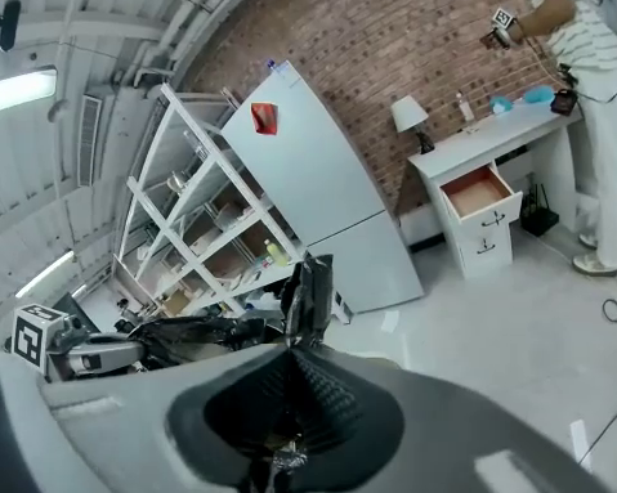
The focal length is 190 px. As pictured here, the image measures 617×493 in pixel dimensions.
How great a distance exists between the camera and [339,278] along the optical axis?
128.1cm

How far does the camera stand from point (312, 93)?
76.2 centimetres

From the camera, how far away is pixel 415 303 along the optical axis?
122.3cm

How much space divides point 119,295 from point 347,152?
710.5 centimetres

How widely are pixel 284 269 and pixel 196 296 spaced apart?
184.2 cm

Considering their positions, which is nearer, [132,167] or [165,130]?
[165,130]

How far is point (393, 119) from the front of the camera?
121.4cm

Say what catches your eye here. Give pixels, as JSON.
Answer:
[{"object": "bag", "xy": [311, 295]}]

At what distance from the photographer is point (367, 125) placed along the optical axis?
50.57 inches

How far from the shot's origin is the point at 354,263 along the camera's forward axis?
46.71 inches

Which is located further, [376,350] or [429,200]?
[429,200]

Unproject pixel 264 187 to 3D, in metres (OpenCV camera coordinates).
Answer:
(-0.247, -0.342, 1.077)

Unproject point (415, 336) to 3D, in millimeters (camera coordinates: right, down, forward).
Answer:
(634, 521, 1025)

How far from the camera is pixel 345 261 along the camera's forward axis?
3.927 feet

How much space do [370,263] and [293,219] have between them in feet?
1.735

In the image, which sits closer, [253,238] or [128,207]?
[253,238]

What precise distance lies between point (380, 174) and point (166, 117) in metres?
1.543

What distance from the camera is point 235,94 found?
4.460ft
